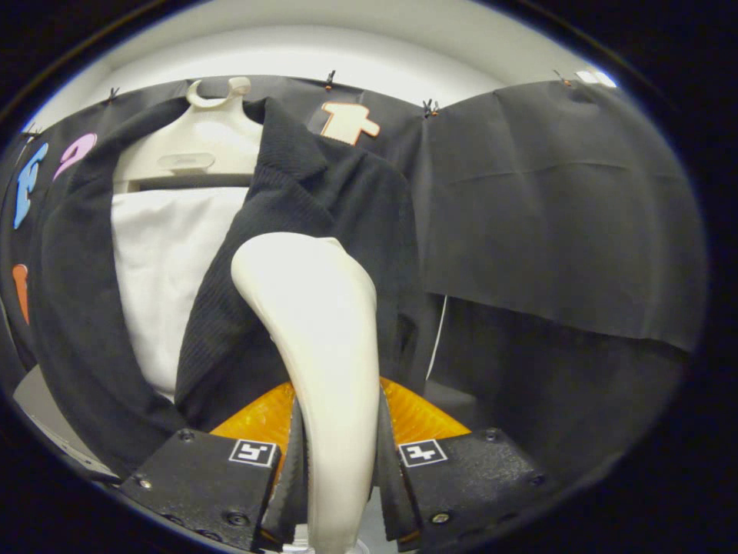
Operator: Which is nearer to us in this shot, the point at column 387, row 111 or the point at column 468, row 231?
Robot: The point at column 468, row 231.
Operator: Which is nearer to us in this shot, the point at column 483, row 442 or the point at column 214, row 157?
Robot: The point at column 483, row 442.
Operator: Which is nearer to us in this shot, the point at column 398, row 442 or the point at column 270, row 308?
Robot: The point at column 398, row 442.
